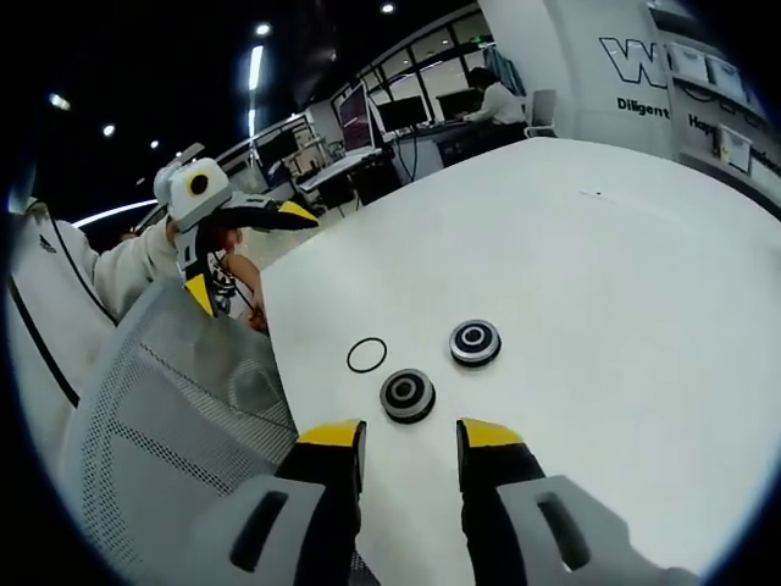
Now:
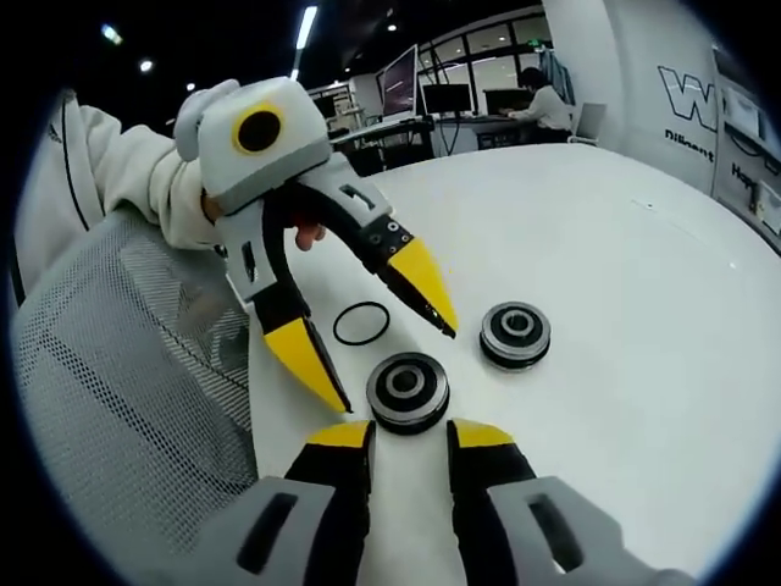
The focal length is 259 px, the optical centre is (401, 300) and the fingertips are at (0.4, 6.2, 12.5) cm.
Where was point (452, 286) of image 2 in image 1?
[427, 313]
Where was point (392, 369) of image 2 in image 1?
[394, 382]
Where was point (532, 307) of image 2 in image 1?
[484, 321]
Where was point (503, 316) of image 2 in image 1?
[462, 333]
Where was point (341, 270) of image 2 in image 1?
[342, 315]
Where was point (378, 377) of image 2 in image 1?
[386, 389]
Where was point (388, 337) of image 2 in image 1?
[388, 361]
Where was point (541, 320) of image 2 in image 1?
[491, 330]
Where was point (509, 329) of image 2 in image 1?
[467, 341]
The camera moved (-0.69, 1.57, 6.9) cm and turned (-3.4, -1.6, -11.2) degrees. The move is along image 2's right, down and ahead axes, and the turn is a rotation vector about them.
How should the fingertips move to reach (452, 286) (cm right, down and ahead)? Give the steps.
In image 1: (427, 313)
Lens distortion: small
With the camera's turn undone = (427, 313) rotated by (3.4, 1.6, 11.2) degrees = (433, 303)
Shift in x = 433 - 452 = -19 px
Pixels from centre = 433 - 401 = 32 px
Depth = (focal length × move right - pixels from centre × move ahead) / shift = (259 × (-0.69) - 32 × 6.9) / (-19) = (-178.71 - 220.8) / (-19) = -399.51 / (-19) = 21.0 cm
Right of the camera = (x - centre x) × depth / focal length = (452 - 401) × 21.0 / 259 = 4.1 cm
Down from the camera = (y - centre y) × depth / focal length = (286 - 300) × 21.0 / 259 = -1.1 cm
Offset = (right, down, depth) - fingertips = (4.1, -1.1, 21.0) - (0.4, 6.2, 12.5) = (3.7, -7.3, 8.5) cm
If I closed now, would that point be between the fingertips? no
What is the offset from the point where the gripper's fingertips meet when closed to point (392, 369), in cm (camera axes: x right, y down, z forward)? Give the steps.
In image 1: (394, 382)
Lens distortion: small
With the camera's turn undone = (394, 382) rotated by (3.4, 1.6, 11.2) degrees = (387, 363)
Shift in y = 363 - 369 = -6 px, too small to triangulate
Estimated depth ≈ 13.2 cm
Right of the camera = (x - centre x) × depth / focal length = (392 - 401) × 13.2 / 259 = -0.5 cm
Down from the camera = (y - centre y) × depth / focal length = (369 - 300) × 13.2 / 259 = 3.5 cm
Offset = (right, down, depth) - fingertips = (-0.5, 3.5, 13.2) - (0.4, 6.2, 12.5) = (-0.9, -2.7, 0.7) cm
If I closed now, would that point be between the fingertips? no
